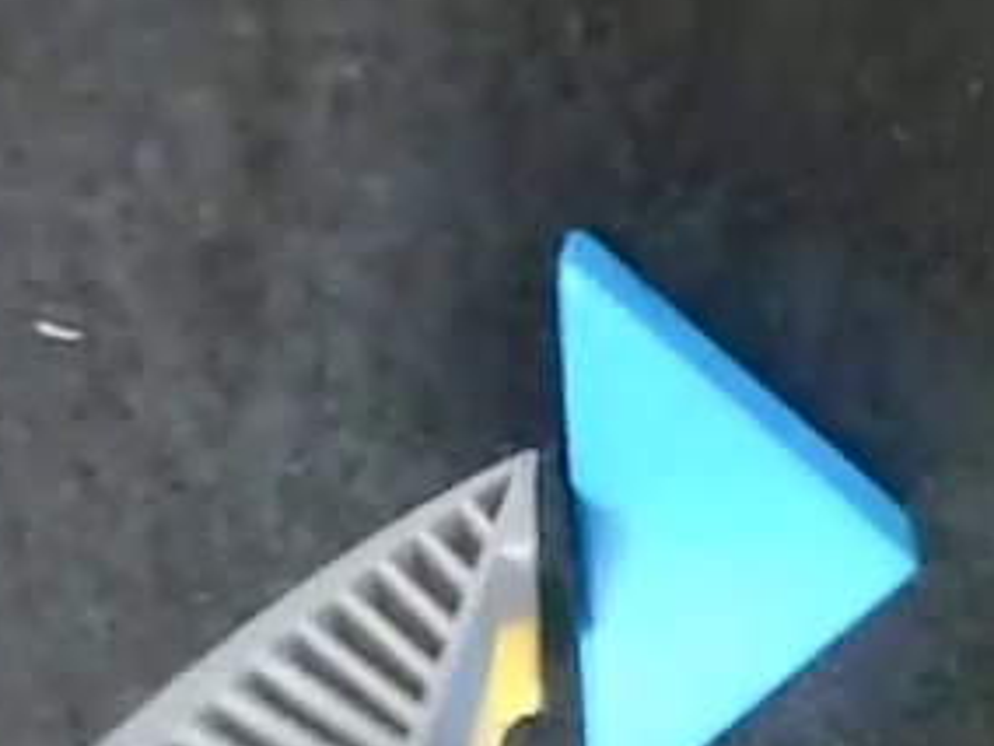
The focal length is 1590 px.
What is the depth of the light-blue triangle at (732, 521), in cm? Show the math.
Real span ~ 2.3 cm
Endpoints: (580, 531), (901, 511)
Apparent span = sqrt((901 - 580)**2 + (531 - 511)**2) = 322 px
Distance from the camera = focal length * real span / apparent span = 1590 * 2.3 / 322 = 11.4 cm
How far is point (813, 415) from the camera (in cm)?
11.5
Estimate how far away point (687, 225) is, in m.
0.109
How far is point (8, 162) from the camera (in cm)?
10.8
